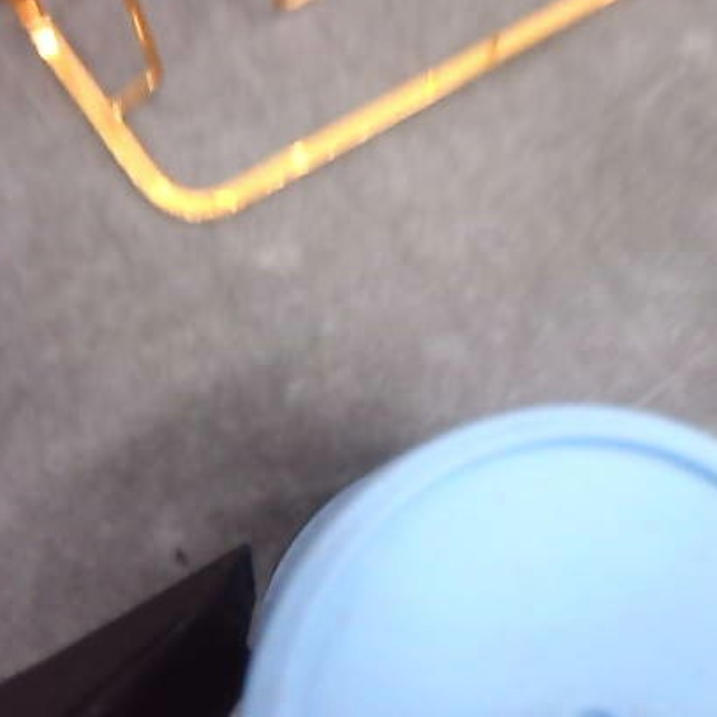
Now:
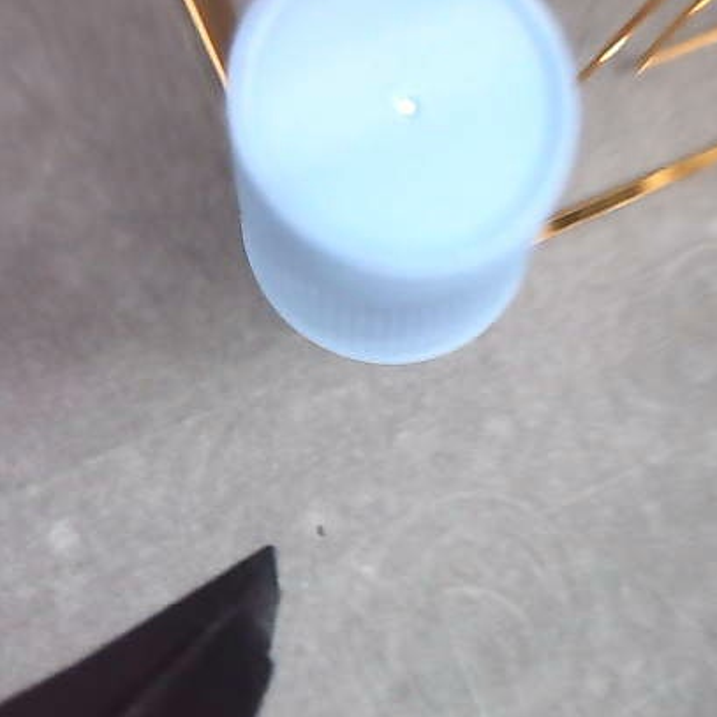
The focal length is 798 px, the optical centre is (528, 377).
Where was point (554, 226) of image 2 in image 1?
[467, 67]
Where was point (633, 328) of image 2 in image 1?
[616, 186]
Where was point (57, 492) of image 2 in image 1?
out of view
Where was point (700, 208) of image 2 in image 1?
[664, 25]
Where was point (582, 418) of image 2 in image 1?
[574, 320]
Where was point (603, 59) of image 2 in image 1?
out of view
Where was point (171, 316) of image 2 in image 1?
out of view
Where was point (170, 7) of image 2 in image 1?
out of view
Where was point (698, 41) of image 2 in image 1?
out of view
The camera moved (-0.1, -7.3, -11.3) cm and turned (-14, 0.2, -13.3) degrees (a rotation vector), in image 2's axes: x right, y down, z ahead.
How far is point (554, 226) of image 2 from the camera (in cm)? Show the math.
In image 1: (467, 67)
Lens distortion: small
Corrected for the turn = (467, 67) rotated by (14, -0.2, 13.3) degrees = (563, -192)
Parallax in y = -192 − 226 = -418 px
Pixels from centre = -192 − 377 = -569 px
Depth = (focal length × move down − pixels from centre × move ahead) / parallax = (798 × (-7.3) − (-569) × (-11.3)) / (-418) = (-5825.4 − 6429.7) / (-418) = -12255.1 / (-418) = 29.3 cm
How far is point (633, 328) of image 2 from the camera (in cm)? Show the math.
In image 1: (616, 186)
Lens distortion: small
Corrected for the turn = (616, 186) rotated by (14, -0.2, 13.3) degrees = (690, -7)
Parallax in y = -7 − 328 = -335 px
Pixels from centre = -7 − 377 = -384 px
Depth = (focal length × move down − pixels from centre × move ahead) / parallax = (798 × (-7.3) − (-384) × (-11.3)) / (-335) = (-5825.4 − 4339.2) / (-335) = -10164.6 / (-335) = 30.3 cm
